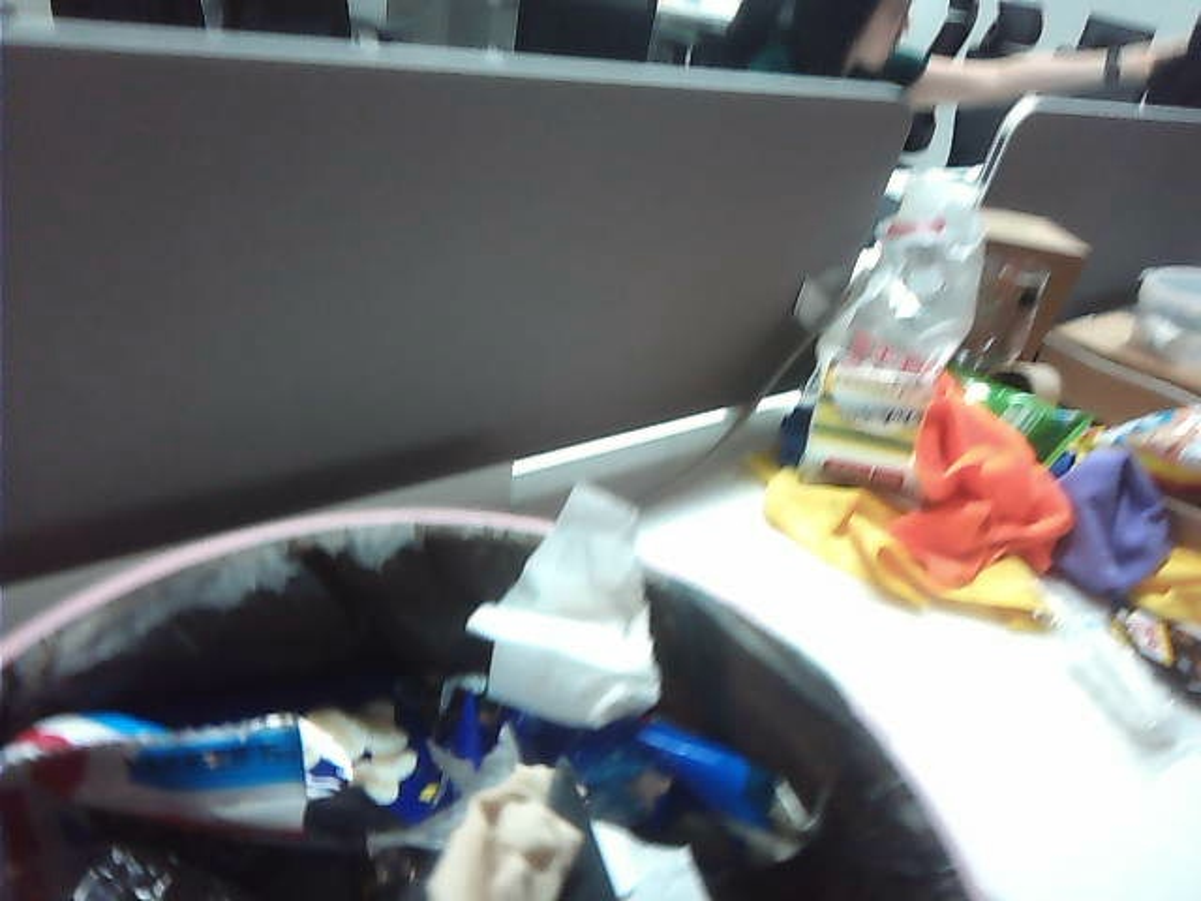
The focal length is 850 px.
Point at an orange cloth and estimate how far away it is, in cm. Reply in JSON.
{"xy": [995, 505], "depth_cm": 73.9}
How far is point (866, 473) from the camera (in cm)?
75.8
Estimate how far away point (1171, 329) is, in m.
0.997
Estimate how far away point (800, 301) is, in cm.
83.6
